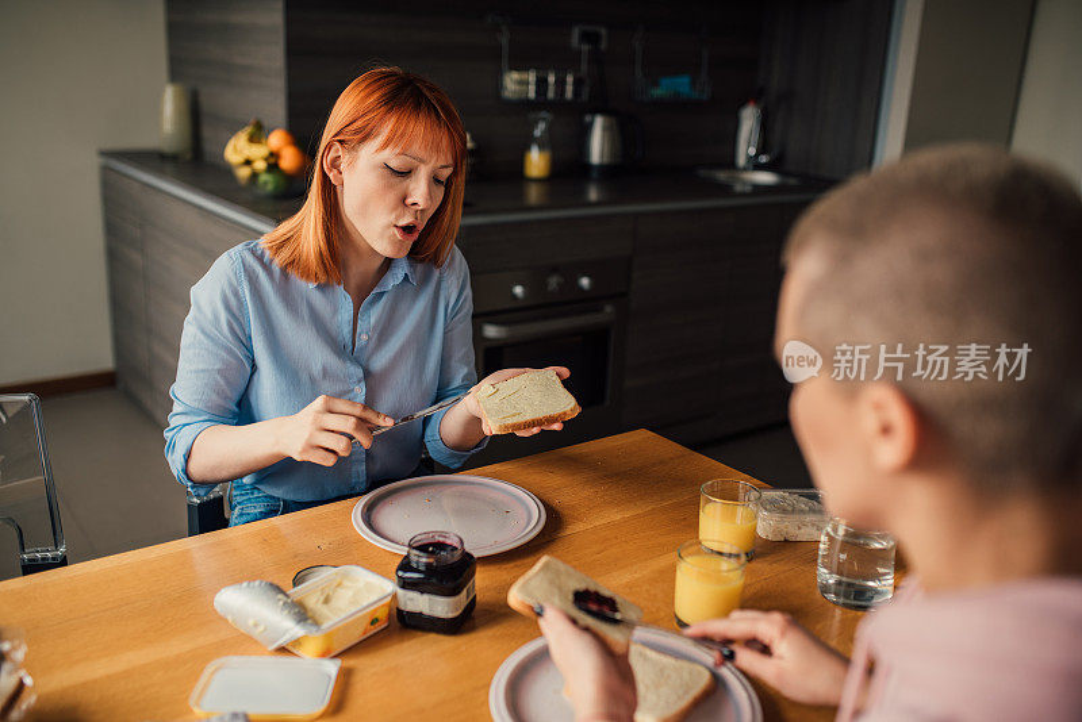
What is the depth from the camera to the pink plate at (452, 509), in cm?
130.0
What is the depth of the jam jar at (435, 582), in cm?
101.3
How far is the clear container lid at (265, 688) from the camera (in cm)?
90.1
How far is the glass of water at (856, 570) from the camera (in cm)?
113.2
